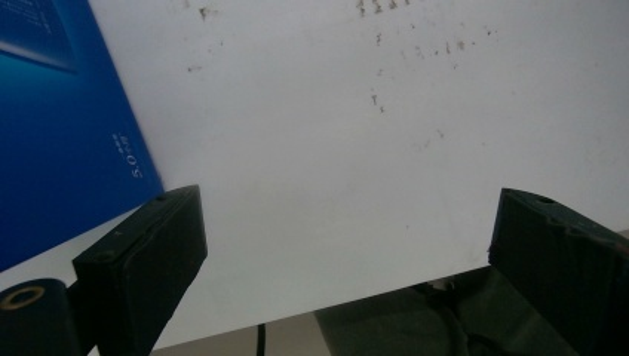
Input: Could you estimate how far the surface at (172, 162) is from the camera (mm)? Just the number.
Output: 259
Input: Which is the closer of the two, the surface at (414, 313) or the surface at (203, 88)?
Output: surface at (203, 88)
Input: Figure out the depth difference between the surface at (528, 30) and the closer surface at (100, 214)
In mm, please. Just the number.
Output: 55
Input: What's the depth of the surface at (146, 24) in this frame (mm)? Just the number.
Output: 241
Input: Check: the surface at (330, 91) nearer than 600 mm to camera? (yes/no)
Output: yes
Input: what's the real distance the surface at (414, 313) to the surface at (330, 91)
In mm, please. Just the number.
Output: 334
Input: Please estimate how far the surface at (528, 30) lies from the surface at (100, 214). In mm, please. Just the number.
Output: 322
